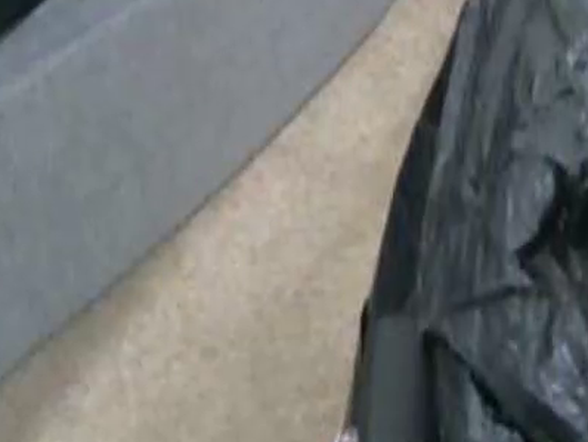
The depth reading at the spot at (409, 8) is 83.6cm.
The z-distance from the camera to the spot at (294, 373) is 57.7cm.
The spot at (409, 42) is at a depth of 80.4cm.
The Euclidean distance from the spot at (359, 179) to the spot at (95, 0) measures 26.7cm.
